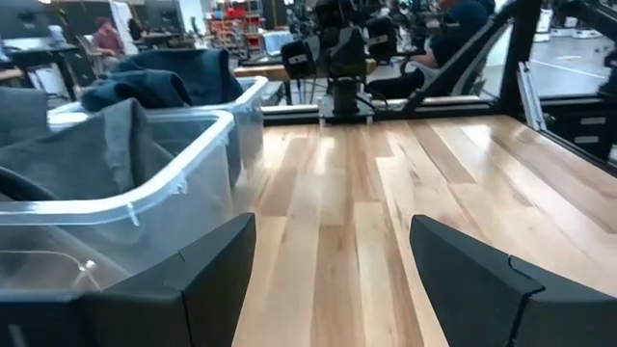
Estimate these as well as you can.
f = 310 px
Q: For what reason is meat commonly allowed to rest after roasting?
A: Resting allows the meat to retain more of its juices when it is carved.
Q: Estimate the camera's range to point (x=517, y=41). Measure in m.
A: 0.648
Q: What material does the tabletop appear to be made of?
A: Light-toned wood planks
Q: Give the depth of point (x=464, y=280) relative to the camera. Measure in m.
A: 0.077
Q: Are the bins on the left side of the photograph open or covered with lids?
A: The bins are open, with no lids on them.
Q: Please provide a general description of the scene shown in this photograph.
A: The photograph shows a wooden work surface viewed between two dark gripper fingers, with translucent plastic bins holding dark fabric on the left. Black mechanical equipment stands at the far edge of the surface. Behind it is a busy indoor workspace with people and assorted equipment.
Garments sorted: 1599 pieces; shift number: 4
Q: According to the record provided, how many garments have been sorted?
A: The record states that 1599 pieces have been sorted.
Q: Of the two, the point at (x=106, y=145) and point (x=577, y=114), which one is farther back?
A: point (x=577, y=114)
Q: Give me the range from the camera to point (x=427, y=206). Measure in m.
A: 0.409
